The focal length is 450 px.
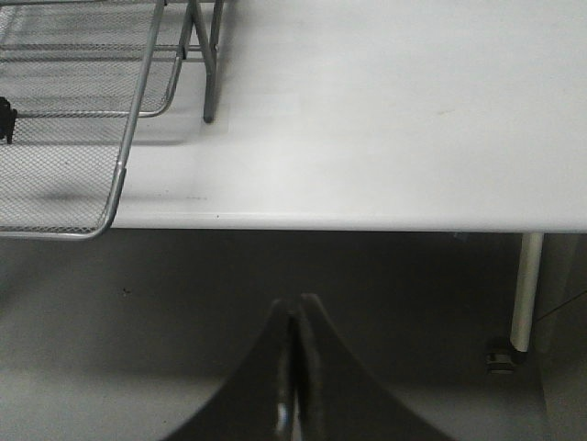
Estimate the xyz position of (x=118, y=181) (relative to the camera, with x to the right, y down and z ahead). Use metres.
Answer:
(-0.128, -0.021, 0.337)

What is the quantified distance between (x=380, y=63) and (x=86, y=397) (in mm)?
1002

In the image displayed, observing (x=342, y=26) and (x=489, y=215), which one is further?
(x=342, y=26)

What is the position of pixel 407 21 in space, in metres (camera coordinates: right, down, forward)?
(0.136, -0.218, 0.529)

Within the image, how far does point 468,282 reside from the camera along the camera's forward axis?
1.09 metres

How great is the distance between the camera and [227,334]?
1098 millimetres

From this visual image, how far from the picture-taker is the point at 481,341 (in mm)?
1030

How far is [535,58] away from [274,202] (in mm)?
324

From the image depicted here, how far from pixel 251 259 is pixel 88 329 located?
1.439 ft

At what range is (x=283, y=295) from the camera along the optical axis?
3.698 ft

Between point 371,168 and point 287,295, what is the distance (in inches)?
28.90

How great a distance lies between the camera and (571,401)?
80.4 centimetres

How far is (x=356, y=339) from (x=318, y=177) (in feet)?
2.36

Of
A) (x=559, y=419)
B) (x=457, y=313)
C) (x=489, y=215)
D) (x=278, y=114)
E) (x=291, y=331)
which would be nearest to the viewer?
(x=291, y=331)

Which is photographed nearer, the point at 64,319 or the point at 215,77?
the point at 215,77

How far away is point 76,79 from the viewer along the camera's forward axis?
516mm

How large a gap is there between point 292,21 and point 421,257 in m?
0.76

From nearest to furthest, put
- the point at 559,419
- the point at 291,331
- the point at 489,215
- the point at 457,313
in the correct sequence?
1. the point at 291,331
2. the point at 489,215
3. the point at 559,419
4. the point at 457,313

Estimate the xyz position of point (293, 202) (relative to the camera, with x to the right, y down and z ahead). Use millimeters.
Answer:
(3, -7, 432)

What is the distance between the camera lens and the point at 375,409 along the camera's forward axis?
66 mm

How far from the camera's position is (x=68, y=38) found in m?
0.54

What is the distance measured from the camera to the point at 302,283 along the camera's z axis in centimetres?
113.5

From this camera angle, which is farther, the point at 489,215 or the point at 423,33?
the point at 423,33
